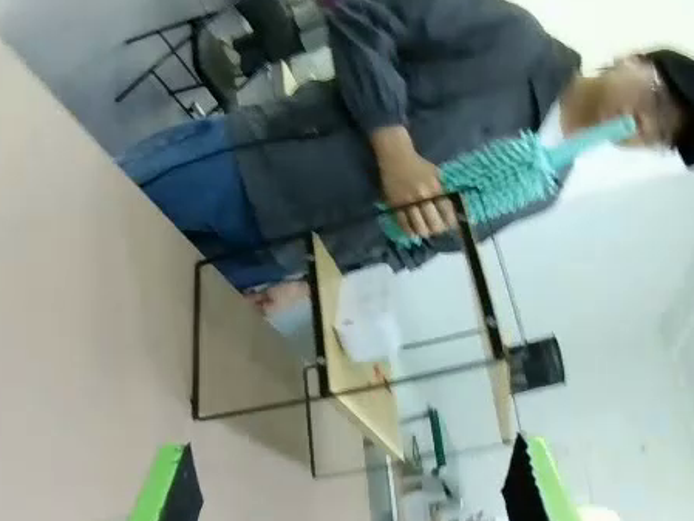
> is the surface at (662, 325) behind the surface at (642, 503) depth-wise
Yes.
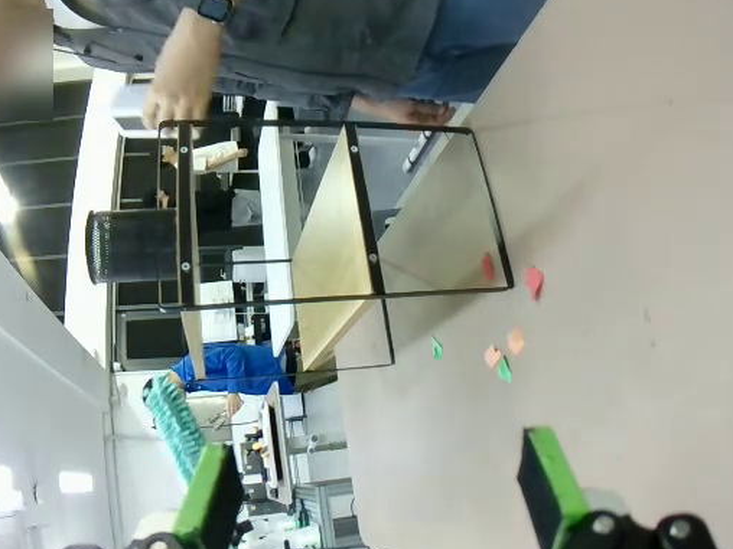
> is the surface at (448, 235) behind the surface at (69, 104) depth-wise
No.
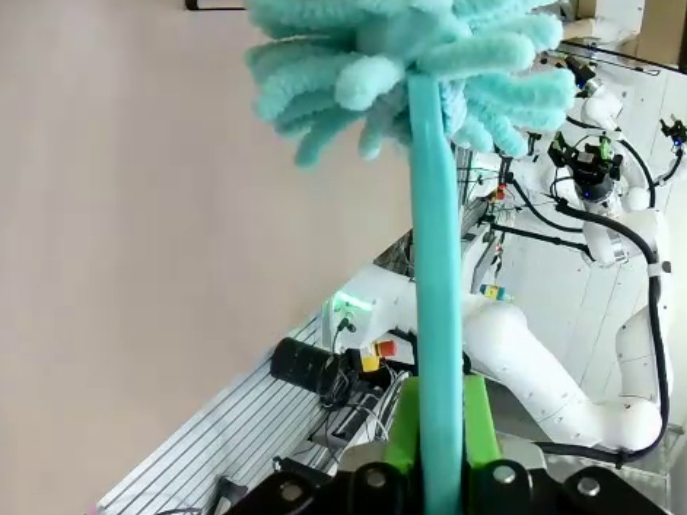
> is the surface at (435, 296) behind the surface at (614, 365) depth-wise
No.
